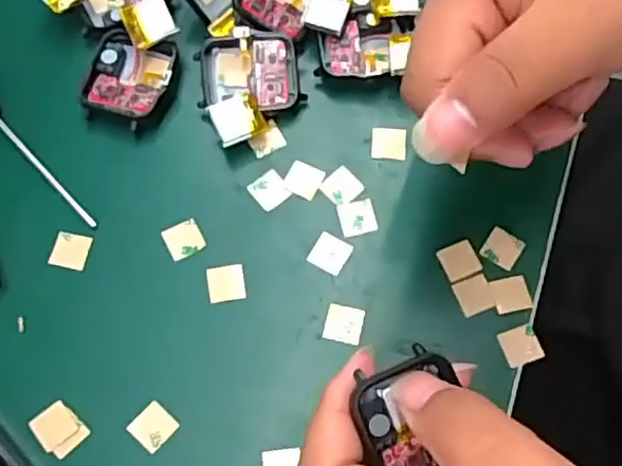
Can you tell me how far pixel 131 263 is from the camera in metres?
0.292

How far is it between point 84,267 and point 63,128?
70 millimetres

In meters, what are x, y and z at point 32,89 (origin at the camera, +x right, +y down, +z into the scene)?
(-0.129, -0.066, 0.325)

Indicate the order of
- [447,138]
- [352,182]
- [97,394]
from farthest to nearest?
[352,182] > [97,394] > [447,138]

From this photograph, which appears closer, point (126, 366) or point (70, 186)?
point (126, 366)

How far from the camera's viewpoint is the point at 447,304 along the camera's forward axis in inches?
11.03

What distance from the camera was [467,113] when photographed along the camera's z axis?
0.664 ft

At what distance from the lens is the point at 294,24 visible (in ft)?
1.068

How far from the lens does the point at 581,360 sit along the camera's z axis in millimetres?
312

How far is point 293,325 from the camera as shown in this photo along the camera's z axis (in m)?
0.279

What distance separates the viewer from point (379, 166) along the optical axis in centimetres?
30.4

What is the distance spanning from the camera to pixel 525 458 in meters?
0.172

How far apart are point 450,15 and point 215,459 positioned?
184 millimetres

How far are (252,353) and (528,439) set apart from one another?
0.130m

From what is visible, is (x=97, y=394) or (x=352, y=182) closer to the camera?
(x=97, y=394)

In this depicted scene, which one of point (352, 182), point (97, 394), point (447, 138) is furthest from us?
point (352, 182)

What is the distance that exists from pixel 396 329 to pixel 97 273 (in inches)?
5.13

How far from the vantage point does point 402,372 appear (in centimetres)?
21.3

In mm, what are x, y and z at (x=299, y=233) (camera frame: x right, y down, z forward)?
(-5, 1, 294)

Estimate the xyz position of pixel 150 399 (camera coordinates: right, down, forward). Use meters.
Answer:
(-0.065, 0.069, 0.269)

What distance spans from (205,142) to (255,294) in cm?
7.7

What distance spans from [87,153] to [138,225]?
0.043 m

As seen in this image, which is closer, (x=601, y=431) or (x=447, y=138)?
(x=447, y=138)
